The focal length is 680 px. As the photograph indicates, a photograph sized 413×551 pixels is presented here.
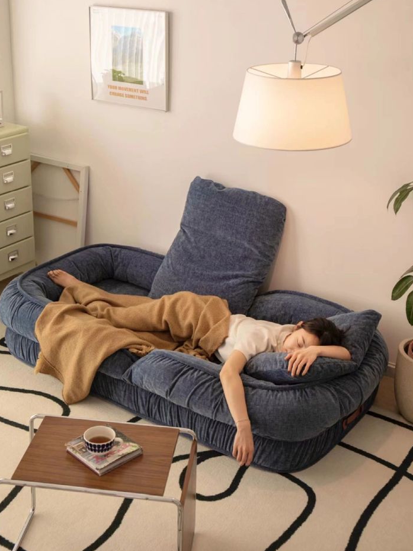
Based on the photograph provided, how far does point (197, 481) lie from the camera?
249 cm

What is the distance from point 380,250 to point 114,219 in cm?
155

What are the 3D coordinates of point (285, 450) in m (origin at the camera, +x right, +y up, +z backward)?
(0.30, -0.65, -2.52)

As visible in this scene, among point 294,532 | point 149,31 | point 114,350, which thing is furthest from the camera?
point 149,31

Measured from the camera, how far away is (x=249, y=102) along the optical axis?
7.15 feet

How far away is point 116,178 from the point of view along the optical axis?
376 centimetres

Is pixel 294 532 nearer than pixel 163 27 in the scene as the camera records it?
Yes

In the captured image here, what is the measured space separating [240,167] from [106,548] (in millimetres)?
1889

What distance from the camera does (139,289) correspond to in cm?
364

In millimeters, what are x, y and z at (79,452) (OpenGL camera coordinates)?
(-372, -520, -1983)

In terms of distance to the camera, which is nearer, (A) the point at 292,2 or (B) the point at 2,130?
(A) the point at 292,2

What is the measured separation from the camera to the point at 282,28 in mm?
3001

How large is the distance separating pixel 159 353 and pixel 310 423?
69 cm

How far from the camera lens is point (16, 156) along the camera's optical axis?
3.70 meters

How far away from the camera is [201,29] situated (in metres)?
3.21

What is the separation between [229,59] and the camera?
318 cm

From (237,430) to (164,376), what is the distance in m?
0.38

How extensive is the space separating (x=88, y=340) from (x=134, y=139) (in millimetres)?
1267

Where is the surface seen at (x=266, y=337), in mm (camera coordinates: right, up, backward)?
(249, -256, -2786)

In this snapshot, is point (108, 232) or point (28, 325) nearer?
point (28, 325)

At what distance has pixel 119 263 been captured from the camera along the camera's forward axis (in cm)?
368

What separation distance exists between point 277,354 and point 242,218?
86 cm

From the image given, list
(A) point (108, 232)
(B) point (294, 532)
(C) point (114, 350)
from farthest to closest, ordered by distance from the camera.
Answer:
(A) point (108, 232)
(C) point (114, 350)
(B) point (294, 532)
